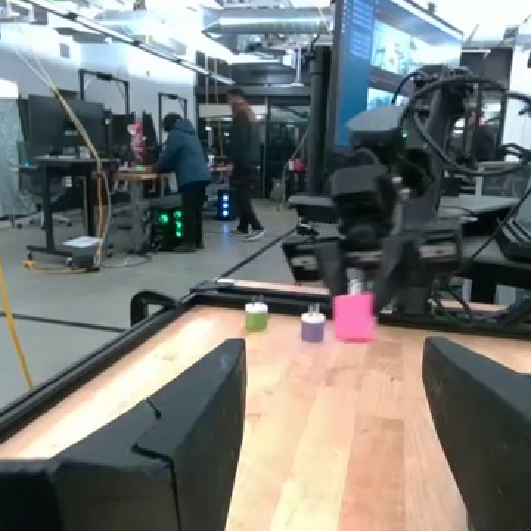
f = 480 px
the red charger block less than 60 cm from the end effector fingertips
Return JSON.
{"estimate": true}
